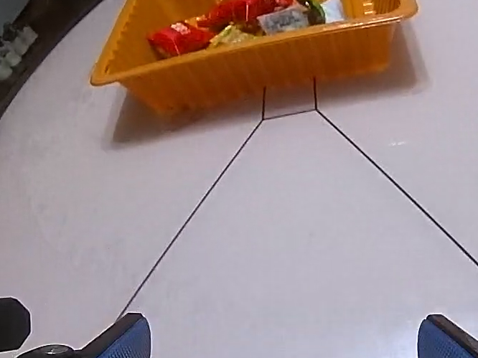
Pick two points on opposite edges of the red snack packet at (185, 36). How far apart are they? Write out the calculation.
True size ~ 5.7 cm
Endpoints: (152, 46), (205, 31)
Size in pixels = sqrt((205 - 152)**2 + (46 - 31)**2) = 55 px
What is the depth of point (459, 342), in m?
0.111
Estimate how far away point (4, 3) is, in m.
2.447
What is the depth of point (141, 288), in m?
0.368
